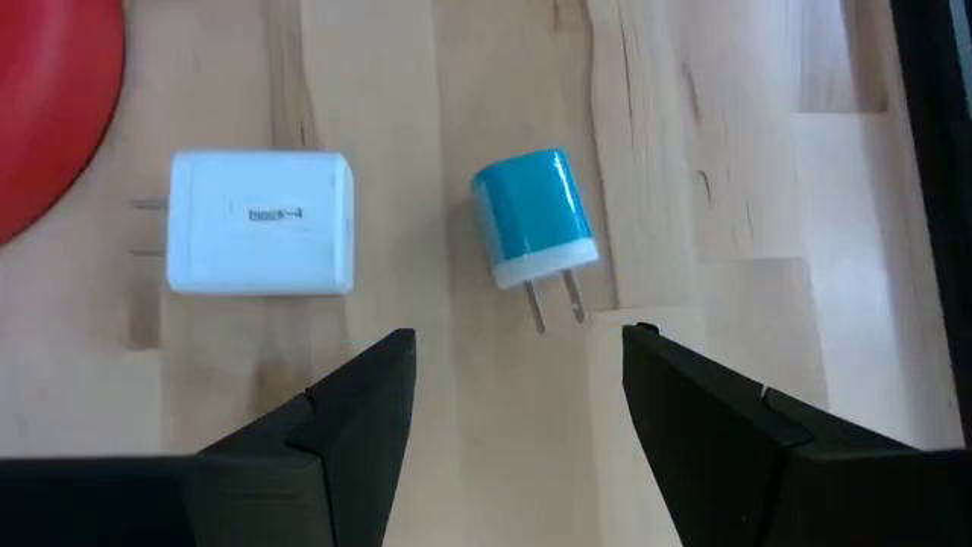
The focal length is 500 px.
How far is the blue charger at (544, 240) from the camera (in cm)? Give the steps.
True span ≈ 3.0 cm
Edge pixels: (489, 255), (589, 228)
Apparent span = √((589 - 489)² + (255 - 228)²) = 104 px
Distance from the camera = focal length · true span / apparent span = 500 · 3.0 / 104 = 14.4 cm
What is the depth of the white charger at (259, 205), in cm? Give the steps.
True span ≈ 3.9 cm
Edge pixels: (259, 151), (259, 295)
Apparent span = 295 - 151 = 144 px
Distance from the camera = focal length · true span / apparent span = 500 · 3.9 / 144 = 13.5 cm
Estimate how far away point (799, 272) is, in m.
0.18
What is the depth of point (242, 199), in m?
0.13
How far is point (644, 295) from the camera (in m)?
0.17
